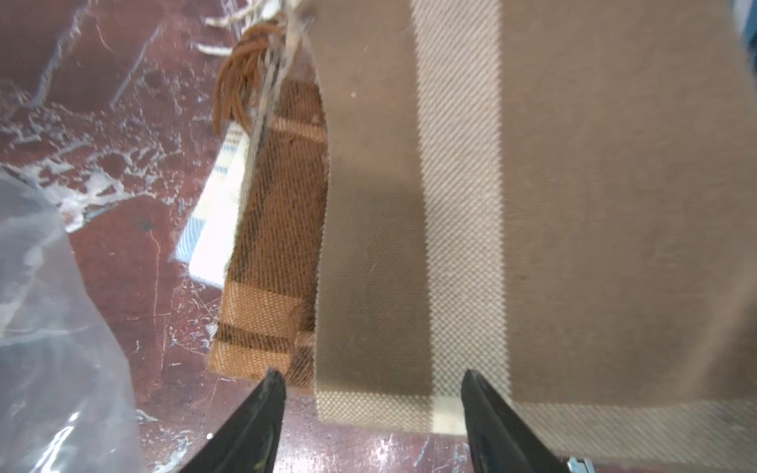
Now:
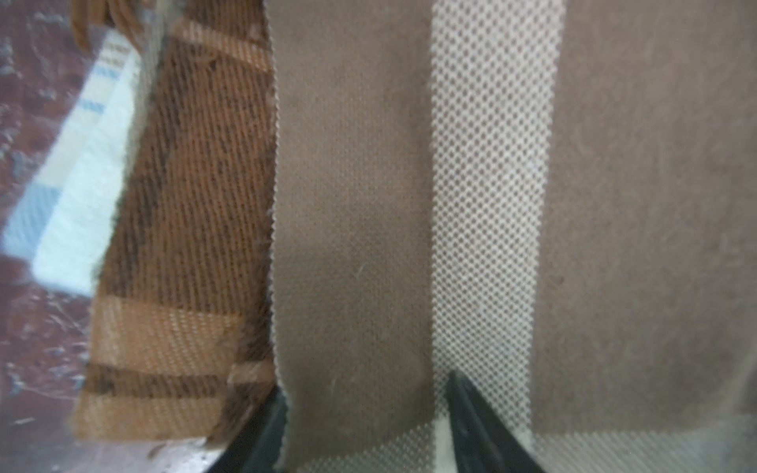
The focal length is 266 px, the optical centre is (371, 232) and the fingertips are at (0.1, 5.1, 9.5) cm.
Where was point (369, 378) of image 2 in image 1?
[375, 342]
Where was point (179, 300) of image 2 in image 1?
[269, 286]
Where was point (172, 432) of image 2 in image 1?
[260, 373]
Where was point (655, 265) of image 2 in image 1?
[604, 267]
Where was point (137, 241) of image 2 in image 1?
[247, 250]
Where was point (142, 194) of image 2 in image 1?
[250, 222]
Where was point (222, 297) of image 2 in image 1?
[293, 285]
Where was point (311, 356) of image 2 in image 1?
[338, 322]
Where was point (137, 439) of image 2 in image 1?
[241, 375]
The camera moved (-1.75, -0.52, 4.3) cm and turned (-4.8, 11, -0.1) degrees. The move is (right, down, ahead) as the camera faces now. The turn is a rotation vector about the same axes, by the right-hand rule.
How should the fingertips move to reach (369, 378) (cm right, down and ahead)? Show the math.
Match in image 1: (375, 342)
Lens distortion: small
Corrected for the turn = (375, 342) rotated by (4.8, -11, 0.1) degrees = (324, 318)
Parallax in y = 318 - 378 = -60 px
Pixels from centre = 318 - 232 = 86 px
Depth = (focal length * move down - pixels from centre * move ahead) / parallax = (266 * (-0.52) - 86 * 4.3) / (-60) = (-138.32 - 369.8) / (-60) = -508.12 / (-60) = 8.5 cm
Right of the camera: about -0.1 cm
Down from the camera: about 4.3 cm
Offset = (right, down, depth) - fingertips = (-0.1, 4.3, 8.5) - (0.1, 5.1, 9.5) = (-0.2, -0.8, -1.0) cm
If I closed now, would that point be between the fingertips? maybe
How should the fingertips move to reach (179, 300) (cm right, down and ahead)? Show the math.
Match in image 1: (269, 286)
Lens distortion: small
Corrected for the turn = (269, 286) rotated by (4.8, -11, 0.1) degrees = (207, 267)
Parallax in y = 267 - 300 = -33 px
Pixels from centre = 267 - 232 = 35 px
Depth = (focal length * move down - pixels from centre * move ahead) / parallax = (266 * (-0.52) - 35 * 4.3) / (-33) = (-138.32 - 150.5) / (-33) = -288.82 / (-33) = 8.8 cm
Right of the camera = (x - centre x) * depth / focal length = (179 - 371) * 8.8 / 266 = -6.4 cm
Down from the camera = (y - centre y) * depth / focal length = (300 - 232) * 8.8 / 266 = 2.2 cm
Offset = (right, down, depth) - fingertips = (-6.4, 2.2, 8.8) - (0.1, 5.1, 9.5) = (-6.5, -2.9, -0.7) cm
If I closed now, would that point be between the fingertips? no
